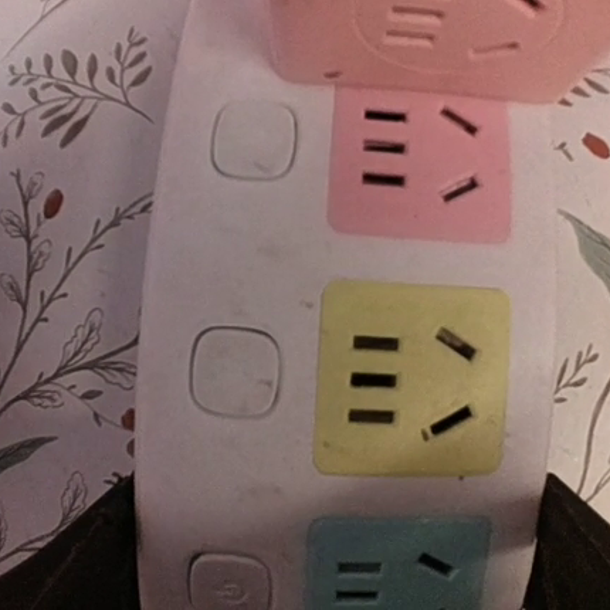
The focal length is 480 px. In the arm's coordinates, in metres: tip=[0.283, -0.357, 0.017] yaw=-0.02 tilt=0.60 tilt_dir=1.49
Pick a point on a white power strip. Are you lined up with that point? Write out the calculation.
White power strip: at (315, 475)
Going straight down, the gripper lands at: (336, 507)
Offset right in the picture ≈ -0.004 m
Offset up in the picture ≈ 0.013 m
Picture right, in the arm's axes = (cos(yaw), sin(yaw)) = (cos(-0.02), sin(-0.02)) = (1.000, -0.020)
Picture up, in the arm's axes = (-sin(yaw), cos(yaw)) = (0.020, 1.000)
Move = offset right * picture right + offset up * picture up = -0.004 * (1.000, -0.020) + 0.013 * (0.020, 1.000) = (-0.004, 0.013) m
New position = tip + move = (0.283, -0.357) + (-0.004, 0.013) = (0.279, -0.344) m
Distance to move = sqrt((-0.004)^2 + 0.013^2) = 0.014 m
Lined up (within 0.02 m)? 0.014 < 0.02, so yes
